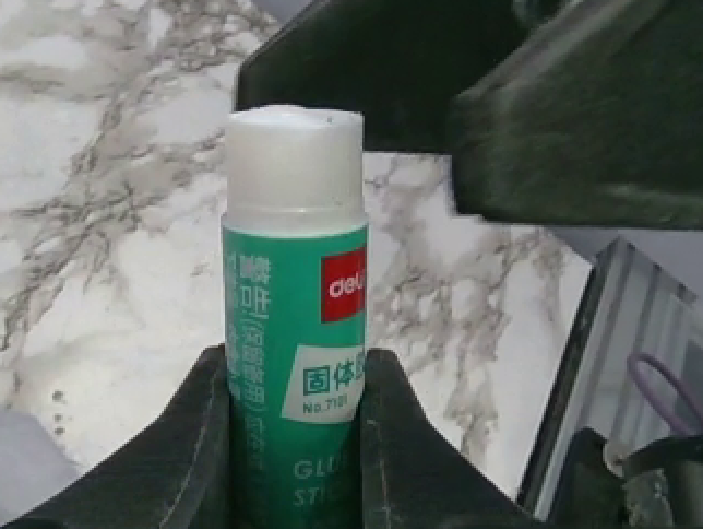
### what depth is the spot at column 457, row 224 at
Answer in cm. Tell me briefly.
68.3 centimetres from the camera.

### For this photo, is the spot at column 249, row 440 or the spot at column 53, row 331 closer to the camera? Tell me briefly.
The spot at column 249, row 440.

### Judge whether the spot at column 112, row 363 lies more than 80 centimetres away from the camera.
no

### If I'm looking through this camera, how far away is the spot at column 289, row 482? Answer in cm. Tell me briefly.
Around 10.8 centimetres.

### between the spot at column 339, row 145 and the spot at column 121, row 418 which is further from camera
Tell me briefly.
The spot at column 121, row 418.

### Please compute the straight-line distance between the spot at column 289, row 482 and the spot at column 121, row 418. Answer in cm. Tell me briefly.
approx 38.5 centimetres

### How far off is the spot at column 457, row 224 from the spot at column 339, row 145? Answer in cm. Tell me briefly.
Just about 58.3 centimetres.

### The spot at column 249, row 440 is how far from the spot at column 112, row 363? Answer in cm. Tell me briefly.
About 40.4 centimetres, straight-line.

